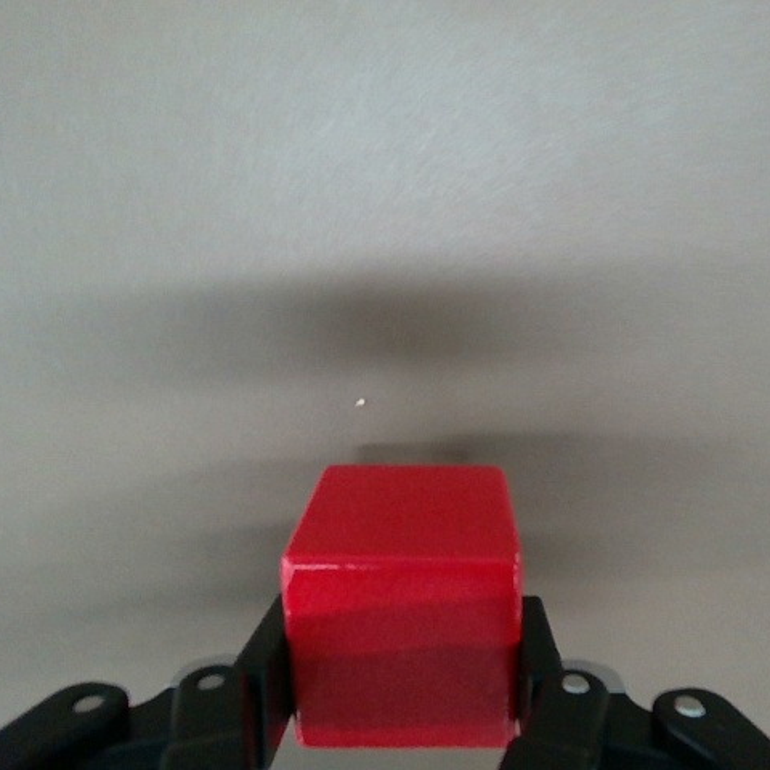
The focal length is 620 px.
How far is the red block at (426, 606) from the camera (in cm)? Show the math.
Physical size ≈ 4.9 cm
Endpoints: (284, 606), (520, 606)
Apparent size = 520 − 284 = 236 px
Distance from the camera = focal length × physical size / apparent size = 620 × 4.9 / 236 = 12.9 cm
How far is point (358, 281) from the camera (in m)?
0.18
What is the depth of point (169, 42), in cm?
16.4
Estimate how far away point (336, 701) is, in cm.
13.2
